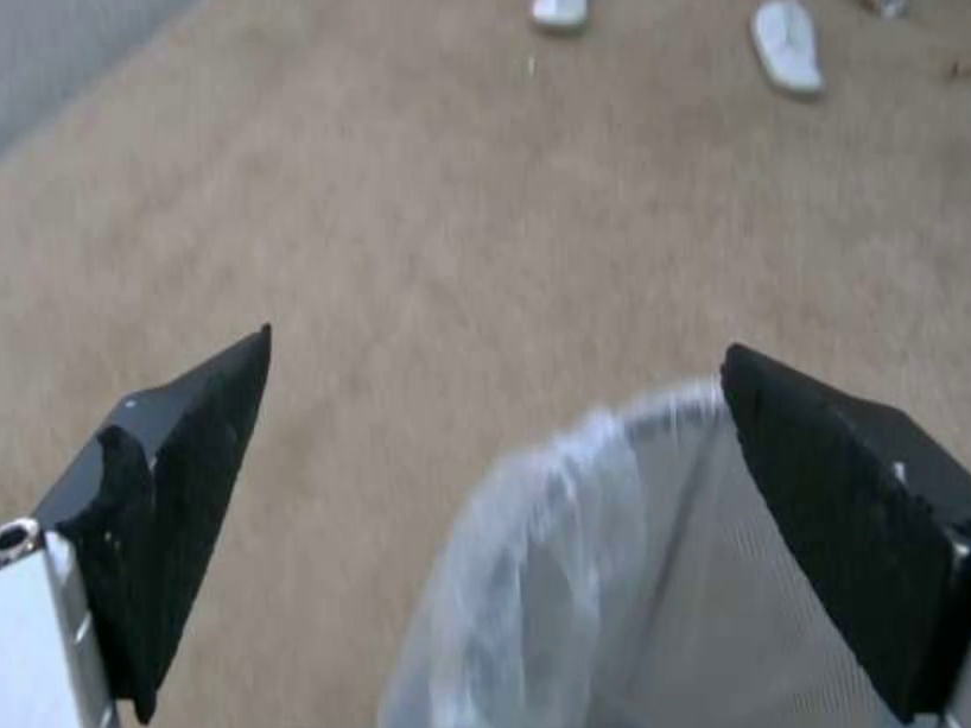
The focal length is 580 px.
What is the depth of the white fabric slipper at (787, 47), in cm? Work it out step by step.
True size ≈ 9.3 cm
Edges: (758, 54), (814, 42)
Size in pixels = sqrt((814 - 758)^2 + (54 - 42)^2) = 57 px
Depth = focal length * true size / size in pixels = 580 * 9.3 / 57 = 94.6 cm
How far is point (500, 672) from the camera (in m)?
0.219
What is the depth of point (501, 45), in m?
1.024
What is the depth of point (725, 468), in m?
0.269
